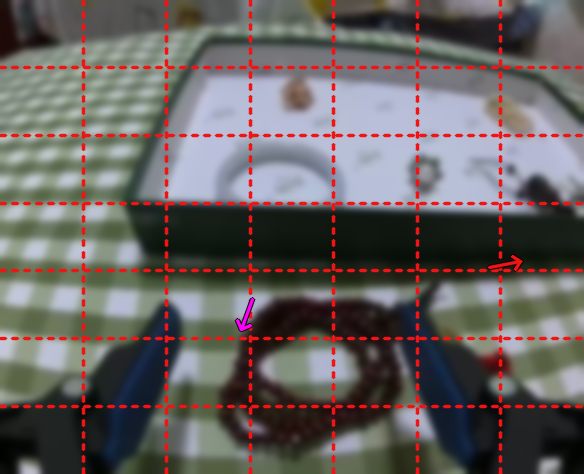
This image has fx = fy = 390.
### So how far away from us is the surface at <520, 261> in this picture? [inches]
7.3 inches

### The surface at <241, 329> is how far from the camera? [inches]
6.0 inches

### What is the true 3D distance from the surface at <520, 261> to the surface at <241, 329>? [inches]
5.9 inches

